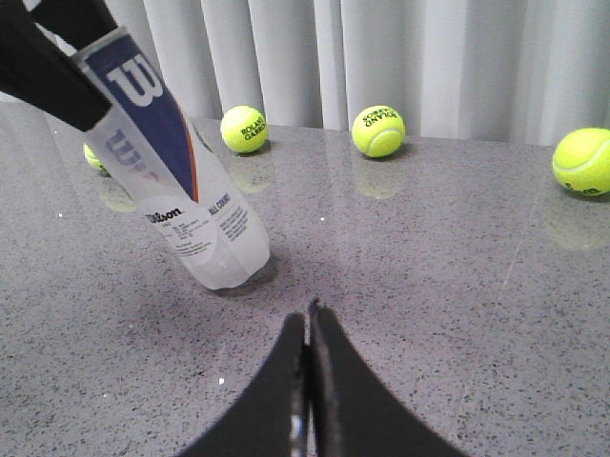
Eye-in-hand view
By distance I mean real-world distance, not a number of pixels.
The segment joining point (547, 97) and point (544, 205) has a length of 7.4 inches.
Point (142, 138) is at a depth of 12.0 inches.
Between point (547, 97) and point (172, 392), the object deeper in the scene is point (547, 97).
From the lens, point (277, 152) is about 27.0 inches away.
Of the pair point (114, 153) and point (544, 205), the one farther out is point (544, 205).
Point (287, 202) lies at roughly 21.5 inches from the camera.
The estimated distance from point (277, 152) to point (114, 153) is 15.4 inches.
